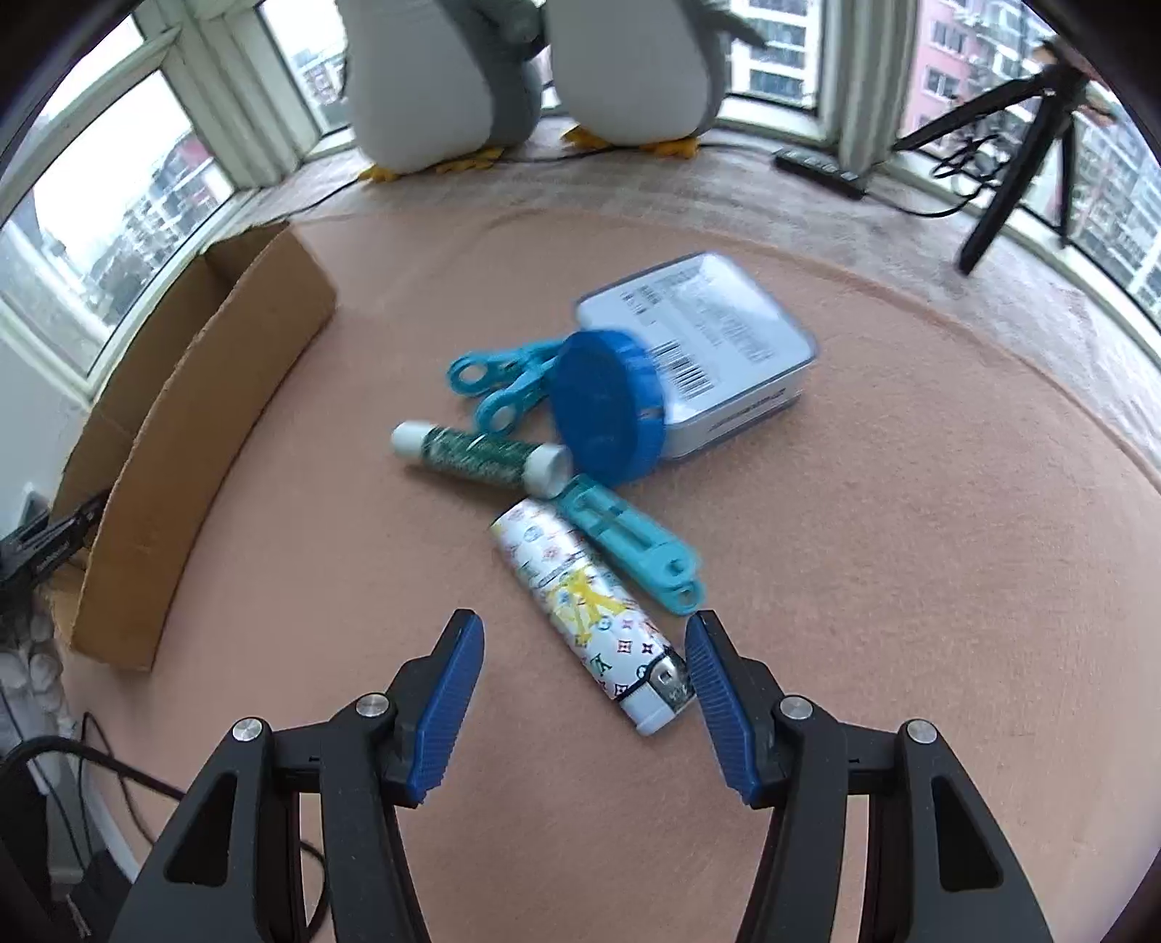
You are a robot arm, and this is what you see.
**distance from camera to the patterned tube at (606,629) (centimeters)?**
12.2 cm

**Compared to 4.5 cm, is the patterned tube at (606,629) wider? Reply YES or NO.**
NO

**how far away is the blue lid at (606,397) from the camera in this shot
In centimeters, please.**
12.6 cm

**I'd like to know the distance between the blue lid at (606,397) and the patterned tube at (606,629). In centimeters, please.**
6.6 cm

